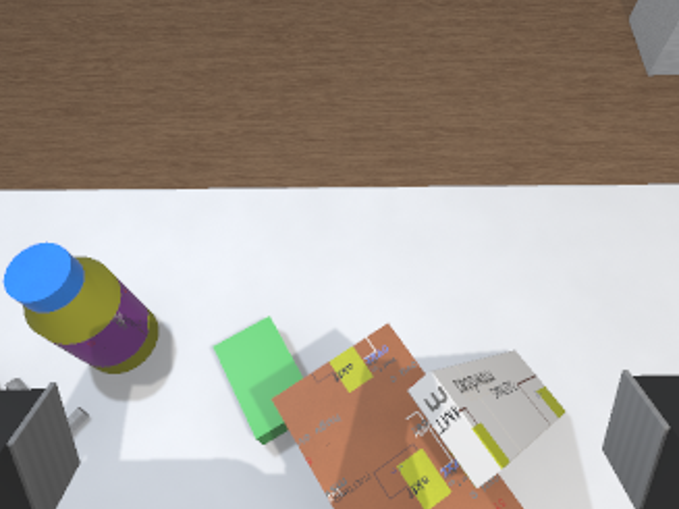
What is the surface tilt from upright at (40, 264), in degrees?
90°.
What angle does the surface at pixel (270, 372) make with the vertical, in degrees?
90°.
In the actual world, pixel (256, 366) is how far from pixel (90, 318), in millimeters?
87 mm.
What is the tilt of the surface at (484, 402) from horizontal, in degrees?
55°.
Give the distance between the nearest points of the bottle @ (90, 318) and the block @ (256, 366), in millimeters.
42 mm.
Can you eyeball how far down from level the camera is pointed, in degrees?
62°.
